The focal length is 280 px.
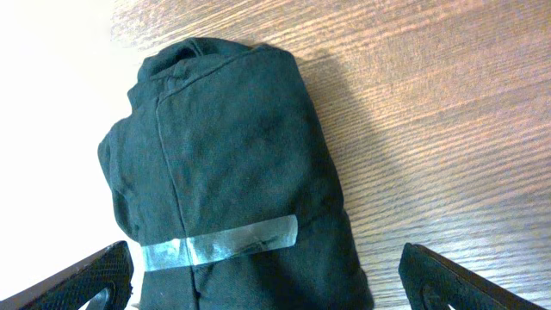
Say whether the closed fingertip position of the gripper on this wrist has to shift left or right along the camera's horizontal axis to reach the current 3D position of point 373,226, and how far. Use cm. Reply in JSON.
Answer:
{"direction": "right", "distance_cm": 5.6}

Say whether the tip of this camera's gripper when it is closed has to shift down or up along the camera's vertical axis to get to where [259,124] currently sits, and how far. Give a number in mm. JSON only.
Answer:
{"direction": "up", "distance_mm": 49}

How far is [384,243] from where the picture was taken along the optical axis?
0.154 metres

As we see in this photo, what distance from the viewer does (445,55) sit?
0.494 ft

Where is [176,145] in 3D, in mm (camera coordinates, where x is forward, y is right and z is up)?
(140, -49, 4)

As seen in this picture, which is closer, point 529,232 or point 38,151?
point 529,232

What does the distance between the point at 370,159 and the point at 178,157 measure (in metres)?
0.104

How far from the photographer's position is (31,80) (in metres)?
0.224

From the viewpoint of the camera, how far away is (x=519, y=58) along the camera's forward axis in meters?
0.142

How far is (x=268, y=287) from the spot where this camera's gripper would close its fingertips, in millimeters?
43

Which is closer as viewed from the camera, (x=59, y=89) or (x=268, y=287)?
(x=268, y=287)

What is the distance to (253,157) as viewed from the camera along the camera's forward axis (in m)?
0.136

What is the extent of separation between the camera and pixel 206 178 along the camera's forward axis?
0.137 m

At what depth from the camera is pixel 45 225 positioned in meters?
0.213

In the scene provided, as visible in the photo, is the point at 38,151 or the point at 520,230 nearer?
the point at 520,230

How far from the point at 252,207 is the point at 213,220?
0.020 meters

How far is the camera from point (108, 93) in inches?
8.03

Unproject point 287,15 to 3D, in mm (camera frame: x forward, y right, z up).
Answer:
(173, 9, 86)

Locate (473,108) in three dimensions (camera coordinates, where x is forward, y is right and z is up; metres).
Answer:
(0.146, 0.106, 0.024)

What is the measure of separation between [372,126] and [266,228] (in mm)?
82

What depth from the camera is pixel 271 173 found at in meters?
0.135

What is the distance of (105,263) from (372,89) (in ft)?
0.485

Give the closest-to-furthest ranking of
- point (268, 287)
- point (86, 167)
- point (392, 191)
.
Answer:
point (268, 287)
point (392, 191)
point (86, 167)

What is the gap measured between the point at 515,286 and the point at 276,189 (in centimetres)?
12.9

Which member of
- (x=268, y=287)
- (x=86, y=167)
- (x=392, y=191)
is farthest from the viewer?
(x=86, y=167)

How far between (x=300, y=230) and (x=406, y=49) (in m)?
0.115

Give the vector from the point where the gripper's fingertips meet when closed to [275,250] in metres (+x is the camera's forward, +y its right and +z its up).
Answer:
(0.038, 0.002, -0.011)
